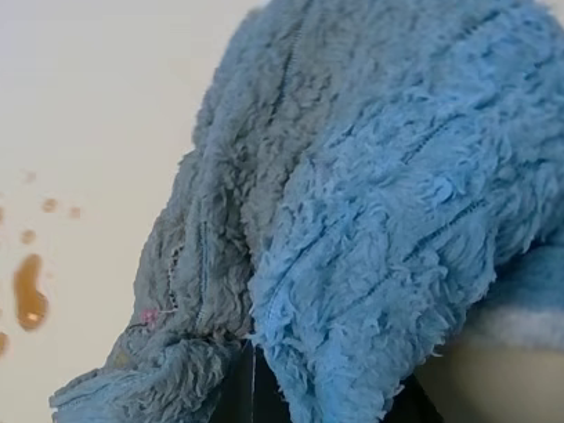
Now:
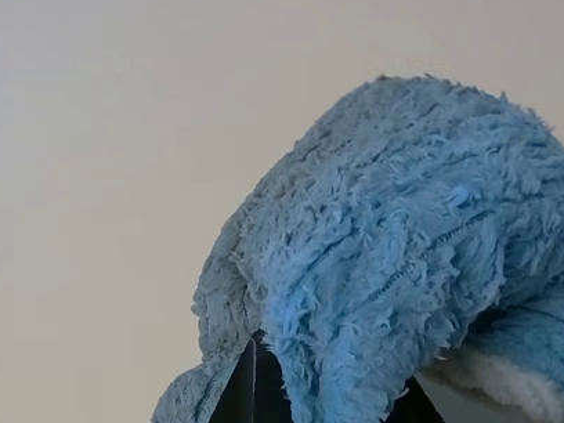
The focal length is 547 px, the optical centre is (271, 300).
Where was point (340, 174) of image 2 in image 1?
moved
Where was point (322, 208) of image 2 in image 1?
moved
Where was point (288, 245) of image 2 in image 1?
moved
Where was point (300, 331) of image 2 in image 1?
moved
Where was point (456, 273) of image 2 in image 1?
moved
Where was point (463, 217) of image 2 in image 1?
moved
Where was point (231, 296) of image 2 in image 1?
moved
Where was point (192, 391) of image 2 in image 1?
moved
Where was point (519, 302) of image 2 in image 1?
on the gripper
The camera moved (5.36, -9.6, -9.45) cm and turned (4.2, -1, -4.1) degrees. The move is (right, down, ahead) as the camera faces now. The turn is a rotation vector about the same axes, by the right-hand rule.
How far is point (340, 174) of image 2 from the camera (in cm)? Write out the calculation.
Match in image 1: it moved, so can't triangulate
Estimated depth ≈ 9.6 cm
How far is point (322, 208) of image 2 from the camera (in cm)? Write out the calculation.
Match in image 1: it moved, so can't triangulate
Estimated depth ≈ 9.3 cm
